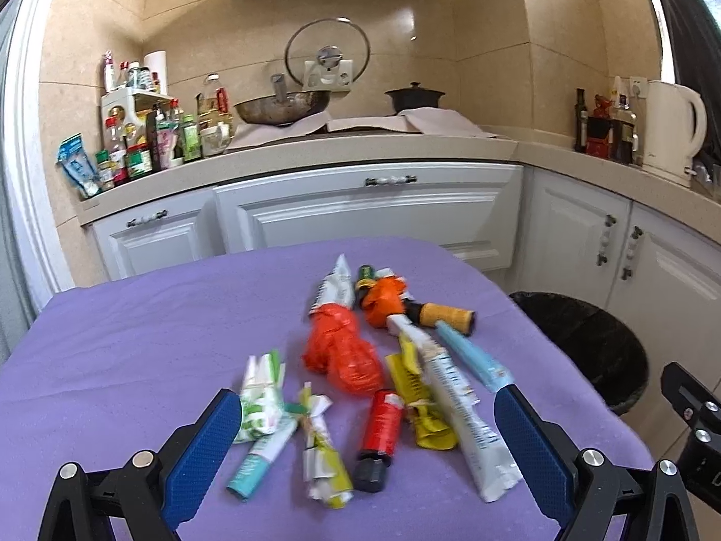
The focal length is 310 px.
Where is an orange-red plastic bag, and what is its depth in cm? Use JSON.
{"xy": [337, 352], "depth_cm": 22.5}
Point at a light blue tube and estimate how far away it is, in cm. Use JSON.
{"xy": [490, 373], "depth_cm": 23.7}
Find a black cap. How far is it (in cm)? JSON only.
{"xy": [371, 470], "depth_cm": 16.4}
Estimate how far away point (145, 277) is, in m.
0.44
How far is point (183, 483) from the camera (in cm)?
6.3
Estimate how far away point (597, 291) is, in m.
0.58
